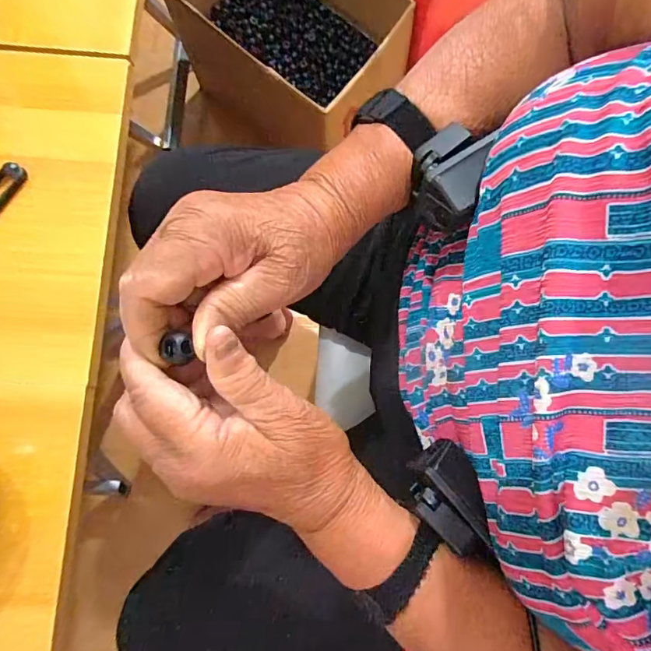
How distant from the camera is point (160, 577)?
1.357 feet

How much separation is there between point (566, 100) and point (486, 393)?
0.144 metres

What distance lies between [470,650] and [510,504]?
88 millimetres

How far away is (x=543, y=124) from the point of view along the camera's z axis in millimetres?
193

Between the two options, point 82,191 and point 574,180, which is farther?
point 82,191

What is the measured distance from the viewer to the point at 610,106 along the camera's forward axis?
168mm

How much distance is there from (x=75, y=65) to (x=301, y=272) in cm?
35.8

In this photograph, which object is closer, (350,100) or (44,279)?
(44,279)

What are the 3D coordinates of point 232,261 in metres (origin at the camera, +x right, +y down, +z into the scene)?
(-0.043, -0.030, 0.218)

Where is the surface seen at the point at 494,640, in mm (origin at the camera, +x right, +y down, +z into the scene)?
(89, 165, 217)

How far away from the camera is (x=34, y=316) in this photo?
39.0 cm

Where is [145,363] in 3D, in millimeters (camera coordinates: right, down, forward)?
(-86, 19, 223)

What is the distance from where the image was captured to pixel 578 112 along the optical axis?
0.179 meters

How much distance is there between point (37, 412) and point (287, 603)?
0.898 ft

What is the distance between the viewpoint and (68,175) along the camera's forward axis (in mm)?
410

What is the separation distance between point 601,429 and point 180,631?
38.5 cm

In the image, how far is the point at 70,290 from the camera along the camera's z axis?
39.4 cm

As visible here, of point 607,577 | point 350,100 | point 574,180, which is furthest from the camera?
point 350,100

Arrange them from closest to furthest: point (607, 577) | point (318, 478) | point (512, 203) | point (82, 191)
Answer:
point (607, 577) → point (512, 203) → point (318, 478) → point (82, 191)

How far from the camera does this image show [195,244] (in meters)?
0.207

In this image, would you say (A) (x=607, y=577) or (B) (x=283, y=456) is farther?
(B) (x=283, y=456)

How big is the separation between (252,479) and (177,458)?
0.117ft

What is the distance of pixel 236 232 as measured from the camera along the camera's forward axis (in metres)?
0.212
